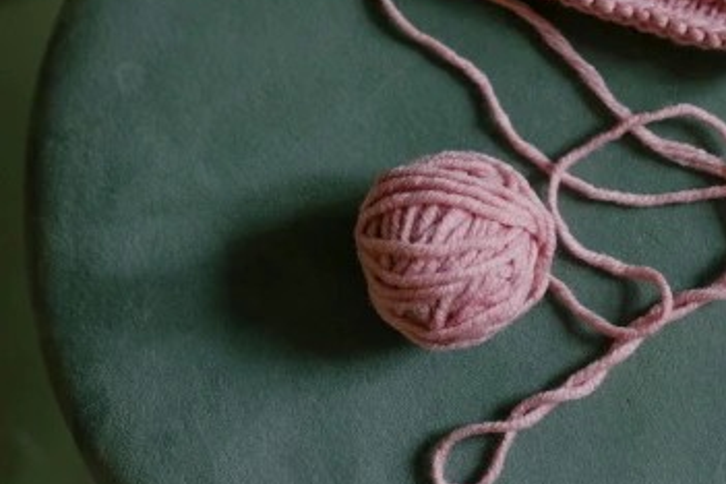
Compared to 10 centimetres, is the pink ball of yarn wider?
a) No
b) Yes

a

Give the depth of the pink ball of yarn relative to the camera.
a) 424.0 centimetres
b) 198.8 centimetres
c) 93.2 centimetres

c

